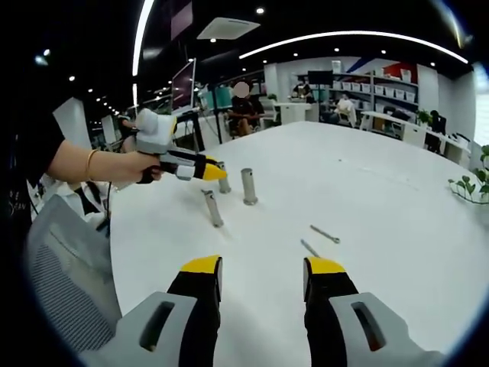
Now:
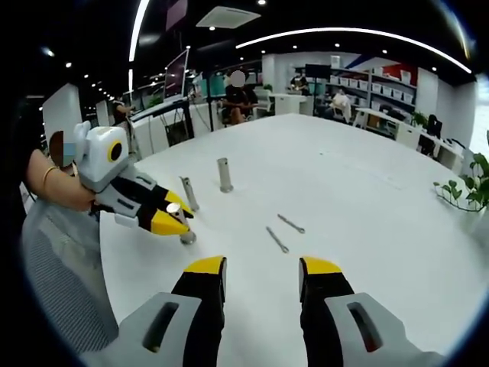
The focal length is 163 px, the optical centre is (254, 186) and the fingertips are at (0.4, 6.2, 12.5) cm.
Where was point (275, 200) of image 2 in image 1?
[299, 210]
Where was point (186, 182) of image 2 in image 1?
[210, 195]
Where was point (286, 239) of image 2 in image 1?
[321, 251]
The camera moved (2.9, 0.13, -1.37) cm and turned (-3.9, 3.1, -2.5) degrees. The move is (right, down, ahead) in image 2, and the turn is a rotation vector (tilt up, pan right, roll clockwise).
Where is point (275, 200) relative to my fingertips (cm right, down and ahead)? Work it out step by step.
Same point in image 1: (299, 210)
Lens distortion: too large to triangulate
Depth ≈ 28.5 cm
Right of the camera = (x - centre x) · depth / focal length = (275 - 254) · 28.5 / 163 = 3.7 cm
Down from the camera = (y - centre y) · depth / focal length = (200 - 186) · 28.5 / 163 = 2.4 cm
From the fingertips = (right, down, depth) - fingertips = (3.7, 2.4, 28.5) - (0.4, 6.2, 12.5) = (3.3, -3.8, 16.0) cm
Between the fingers? no
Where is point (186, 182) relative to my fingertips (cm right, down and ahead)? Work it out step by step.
Same point in image 1: (210, 195)
Lens distortion: too large to triangulate
Depth ≈ 23.8 cm
Right of the camera ≈ -10.6 cm
Down from the camera ≈ -0.7 cm
From the fingertips = (right, down, depth) - fingertips = (-10.6, -0.7, 23.8) - (0.4, 6.2, 12.5) = (-11.0, -6.9, 11.3) cm
Between the fingers? no
